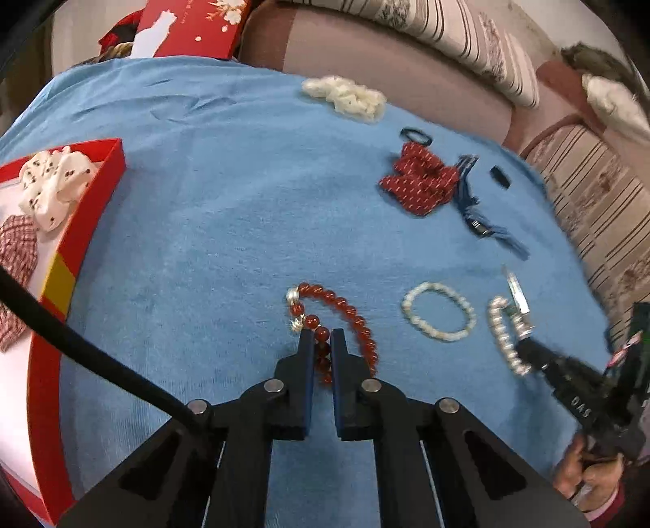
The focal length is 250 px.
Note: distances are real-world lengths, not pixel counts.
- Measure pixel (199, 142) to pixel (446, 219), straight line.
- 25.1 cm
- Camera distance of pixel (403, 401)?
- 6.7 cm
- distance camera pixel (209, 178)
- 16.4 cm
